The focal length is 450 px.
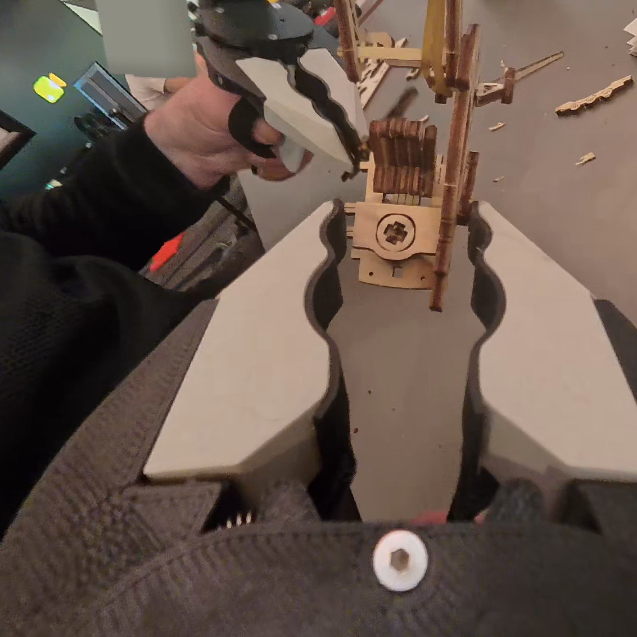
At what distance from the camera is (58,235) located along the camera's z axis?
0.431 metres

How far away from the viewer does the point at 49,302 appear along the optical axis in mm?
267

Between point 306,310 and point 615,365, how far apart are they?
58 millimetres

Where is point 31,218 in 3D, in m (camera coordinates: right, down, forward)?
(-0.236, -0.094, 0.432)

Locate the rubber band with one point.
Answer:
[436, 35]

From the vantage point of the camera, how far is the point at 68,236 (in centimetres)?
43.1

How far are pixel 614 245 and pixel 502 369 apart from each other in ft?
0.433

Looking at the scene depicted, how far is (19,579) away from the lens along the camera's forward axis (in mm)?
64

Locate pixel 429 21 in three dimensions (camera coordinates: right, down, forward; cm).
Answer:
(3.0, -8.3, 11.0)

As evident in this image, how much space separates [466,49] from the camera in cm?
10.7

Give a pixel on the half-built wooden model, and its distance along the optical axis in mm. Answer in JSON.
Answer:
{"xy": [405, 161], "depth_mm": 134}

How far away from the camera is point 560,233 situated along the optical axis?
18.6cm

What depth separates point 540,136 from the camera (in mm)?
228

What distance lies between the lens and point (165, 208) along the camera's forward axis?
41.3 centimetres
